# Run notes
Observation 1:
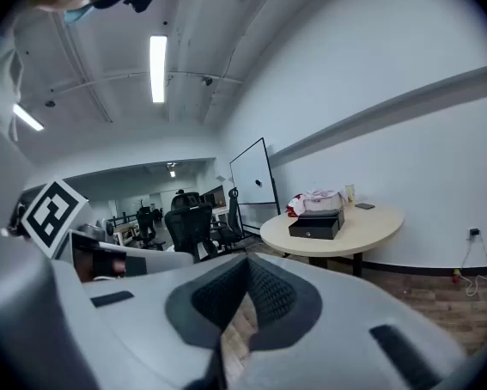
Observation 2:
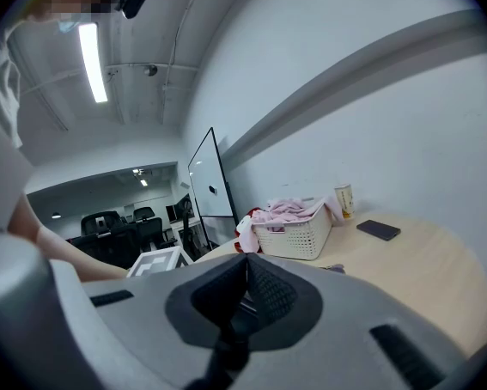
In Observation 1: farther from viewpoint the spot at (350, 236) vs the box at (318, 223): The box at (318, 223)
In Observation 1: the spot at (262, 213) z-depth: 2.41 m
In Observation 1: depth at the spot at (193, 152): 3.13 m
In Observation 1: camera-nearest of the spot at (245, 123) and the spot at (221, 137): The spot at (245, 123)
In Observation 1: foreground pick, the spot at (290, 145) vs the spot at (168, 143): The spot at (290, 145)
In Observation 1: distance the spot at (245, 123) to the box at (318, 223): 2.16 m
